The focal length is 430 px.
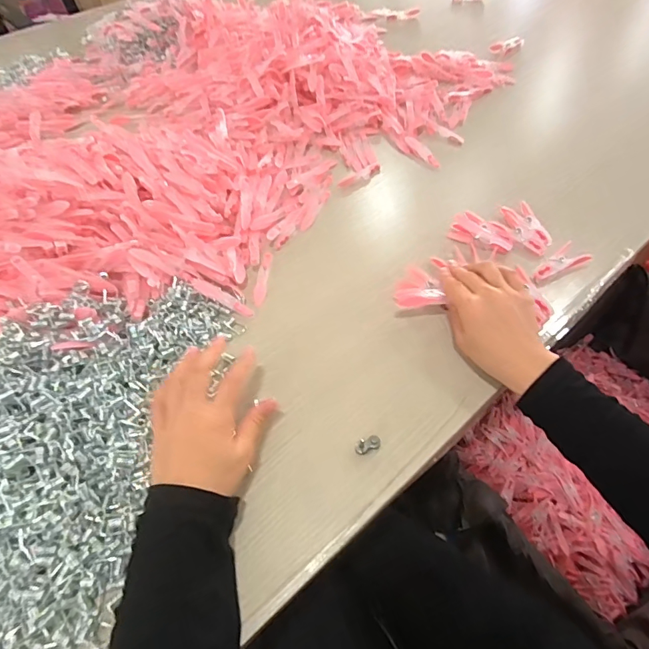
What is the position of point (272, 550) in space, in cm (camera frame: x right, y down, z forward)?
(-4.2, 19.0, 35.9)

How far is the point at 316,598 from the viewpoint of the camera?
1.641 feet

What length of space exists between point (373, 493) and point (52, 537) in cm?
25.9

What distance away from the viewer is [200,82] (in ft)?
2.385

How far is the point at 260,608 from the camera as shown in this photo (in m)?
0.336

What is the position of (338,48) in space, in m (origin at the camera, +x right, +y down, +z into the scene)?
(0.027, -0.440, 0.711)

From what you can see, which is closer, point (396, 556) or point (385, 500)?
point (385, 500)

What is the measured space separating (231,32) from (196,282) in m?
0.493

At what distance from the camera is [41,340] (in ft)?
1.469

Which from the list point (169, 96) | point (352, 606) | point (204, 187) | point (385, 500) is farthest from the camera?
point (169, 96)

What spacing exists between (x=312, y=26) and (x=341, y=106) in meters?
0.186

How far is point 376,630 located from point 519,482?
422 mm

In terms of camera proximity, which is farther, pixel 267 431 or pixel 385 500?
pixel 267 431

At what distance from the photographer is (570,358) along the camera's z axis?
1.025 m

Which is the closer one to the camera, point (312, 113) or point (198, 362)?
point (198, 362)

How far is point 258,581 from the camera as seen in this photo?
13.64 inches

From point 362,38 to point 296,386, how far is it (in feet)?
2.092

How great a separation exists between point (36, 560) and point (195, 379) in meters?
0.180

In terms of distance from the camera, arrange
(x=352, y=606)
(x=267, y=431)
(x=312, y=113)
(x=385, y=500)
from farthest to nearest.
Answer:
(x=312, y=113) > (x=352, y=606) > (x=267, y=431) > (x=385, y=500)

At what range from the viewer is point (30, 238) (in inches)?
20.13

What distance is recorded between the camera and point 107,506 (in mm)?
379

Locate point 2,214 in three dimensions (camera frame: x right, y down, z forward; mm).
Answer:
(-364, -124, 540)

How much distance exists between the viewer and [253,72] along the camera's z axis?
0.704 m
